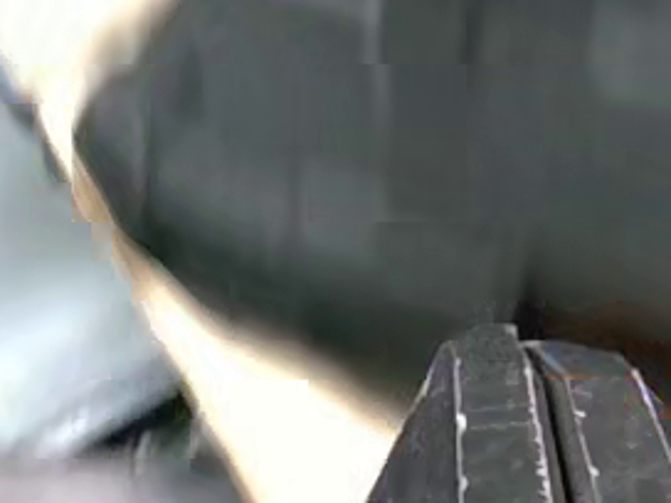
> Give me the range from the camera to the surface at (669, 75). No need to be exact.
About 16cm.
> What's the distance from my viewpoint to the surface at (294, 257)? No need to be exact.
About 15cm.
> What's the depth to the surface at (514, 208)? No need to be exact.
About 15cm.
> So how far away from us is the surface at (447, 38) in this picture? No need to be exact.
About 17cm.
